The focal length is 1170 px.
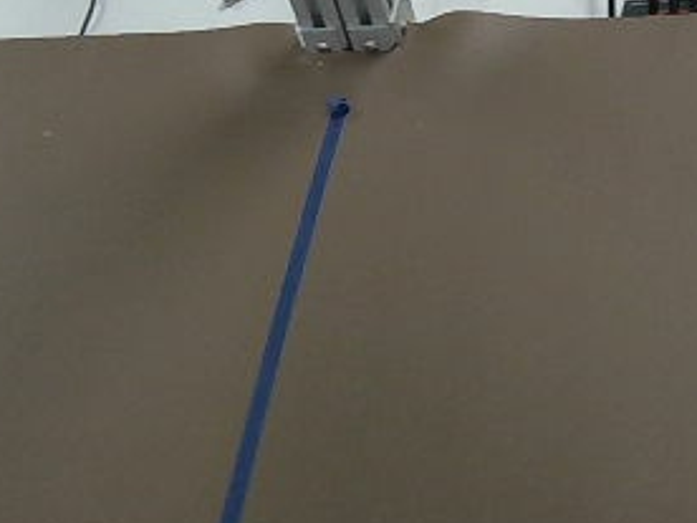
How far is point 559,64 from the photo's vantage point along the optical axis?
2.370 ft

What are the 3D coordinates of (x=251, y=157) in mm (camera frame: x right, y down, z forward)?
(-62, -66, 743)

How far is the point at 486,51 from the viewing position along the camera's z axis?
745mm

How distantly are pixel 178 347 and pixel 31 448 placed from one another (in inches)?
3.70

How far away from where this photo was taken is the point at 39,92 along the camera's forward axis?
2.733 feet

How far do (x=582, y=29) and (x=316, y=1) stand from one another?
0.562 feet

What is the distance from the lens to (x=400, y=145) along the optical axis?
28.24 inches

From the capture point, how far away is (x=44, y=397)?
2.221 feet

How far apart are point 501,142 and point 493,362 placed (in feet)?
0.493

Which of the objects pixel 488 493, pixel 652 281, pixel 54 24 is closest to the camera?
pixel 488 493

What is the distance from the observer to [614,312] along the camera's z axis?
613 mm

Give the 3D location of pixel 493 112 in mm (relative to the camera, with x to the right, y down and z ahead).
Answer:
(90, -92, 714)

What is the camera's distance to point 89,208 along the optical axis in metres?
0.755

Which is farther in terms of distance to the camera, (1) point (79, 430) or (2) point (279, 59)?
(2) point (279, 59)

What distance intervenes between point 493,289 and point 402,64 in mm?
190

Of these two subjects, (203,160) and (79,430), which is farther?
(203,160)

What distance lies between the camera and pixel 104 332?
693mm

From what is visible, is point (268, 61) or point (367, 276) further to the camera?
point (268, 61)

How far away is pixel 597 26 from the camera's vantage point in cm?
73.2

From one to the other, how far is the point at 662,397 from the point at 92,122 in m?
0.429

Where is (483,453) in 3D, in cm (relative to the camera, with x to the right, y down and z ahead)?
(6.7, 9.5, 58.7)

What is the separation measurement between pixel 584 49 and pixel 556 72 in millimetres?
24

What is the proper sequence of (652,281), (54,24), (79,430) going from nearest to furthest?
(652,281) < (79,430) < (54,24)
